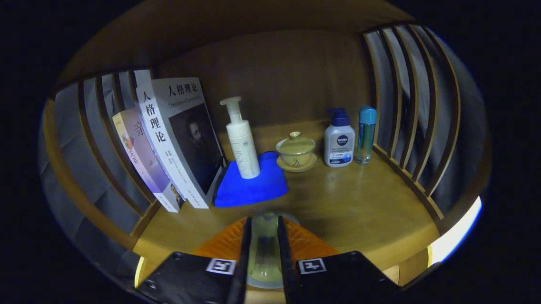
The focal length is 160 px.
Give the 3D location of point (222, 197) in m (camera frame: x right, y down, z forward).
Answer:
(-0.084, 0.091, 0.255)

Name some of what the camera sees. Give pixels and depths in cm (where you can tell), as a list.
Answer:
- bench [363, 209]: 20.2 cm
- blue cloth [251, 185]: 27.2 cm
- clear jar [264, 247]

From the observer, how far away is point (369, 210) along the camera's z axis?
0.194 m

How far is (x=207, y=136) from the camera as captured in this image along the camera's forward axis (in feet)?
0.998

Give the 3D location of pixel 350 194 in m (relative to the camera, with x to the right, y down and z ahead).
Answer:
(0.141, 0.083, 0.239)

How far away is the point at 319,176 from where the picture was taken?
0.986ft

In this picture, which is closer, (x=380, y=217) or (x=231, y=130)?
(x=380, y=217)

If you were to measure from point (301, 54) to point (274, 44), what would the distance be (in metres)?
0.063

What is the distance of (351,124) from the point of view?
13.70 inches

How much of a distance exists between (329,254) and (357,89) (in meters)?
0.380

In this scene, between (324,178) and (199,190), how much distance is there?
234 millimetres

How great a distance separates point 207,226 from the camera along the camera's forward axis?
21.6 centimetres

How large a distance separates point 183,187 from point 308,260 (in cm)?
23.5

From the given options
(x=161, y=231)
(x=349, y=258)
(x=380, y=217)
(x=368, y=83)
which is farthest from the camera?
(x=368, y=83)

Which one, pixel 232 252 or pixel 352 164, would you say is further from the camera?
pixel 352 164

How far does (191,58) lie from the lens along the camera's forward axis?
270 mm

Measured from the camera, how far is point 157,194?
0.218m

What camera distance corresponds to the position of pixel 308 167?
0.307 metres
